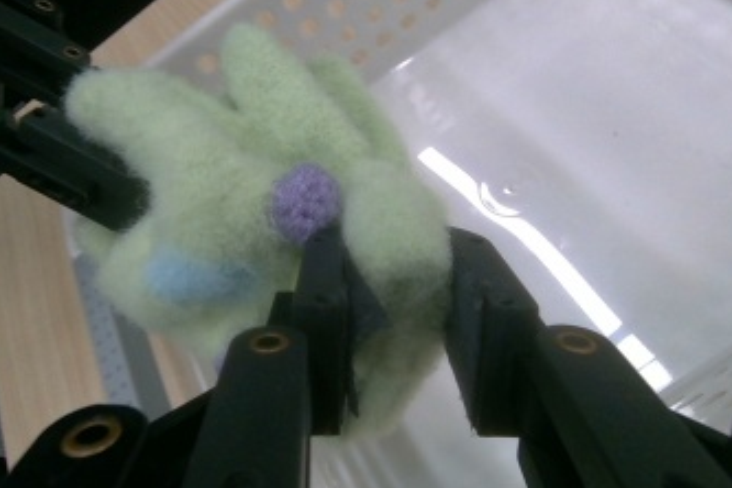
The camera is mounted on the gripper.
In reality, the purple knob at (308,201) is 13 millimeters wide.
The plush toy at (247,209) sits 87 millimeters from the camera.
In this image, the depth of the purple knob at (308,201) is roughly 87 millimeters.
